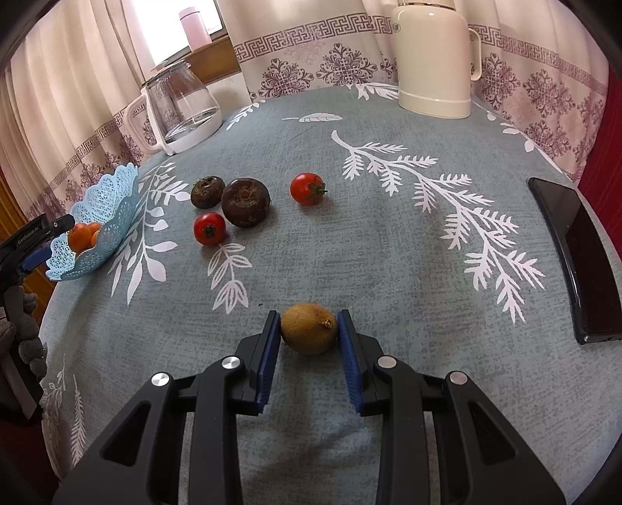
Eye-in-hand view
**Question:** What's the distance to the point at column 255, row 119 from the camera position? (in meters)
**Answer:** Somewhere near 0.392 m.

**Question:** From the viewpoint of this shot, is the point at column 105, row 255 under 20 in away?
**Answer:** Yes.

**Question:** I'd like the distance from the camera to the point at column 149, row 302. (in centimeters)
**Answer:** It's 17.1 cm away.

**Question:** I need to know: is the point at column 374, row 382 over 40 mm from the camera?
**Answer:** Yes.

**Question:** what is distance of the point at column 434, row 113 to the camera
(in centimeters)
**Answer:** Maybe 27.0 cm.

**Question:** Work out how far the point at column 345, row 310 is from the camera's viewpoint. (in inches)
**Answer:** Somewhere near 4.7 in.

